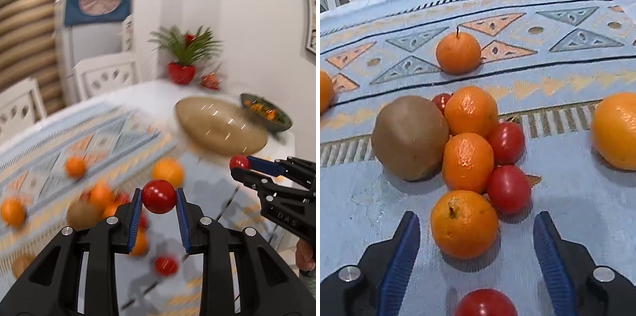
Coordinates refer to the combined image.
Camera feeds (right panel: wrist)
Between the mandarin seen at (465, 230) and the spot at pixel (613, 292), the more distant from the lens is the mandarin seen at (465, 230).
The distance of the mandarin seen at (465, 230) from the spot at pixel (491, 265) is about four centimetres.
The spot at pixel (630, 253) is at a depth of sixteen centimetres.
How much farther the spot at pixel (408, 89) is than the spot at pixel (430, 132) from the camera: ten centimetres.
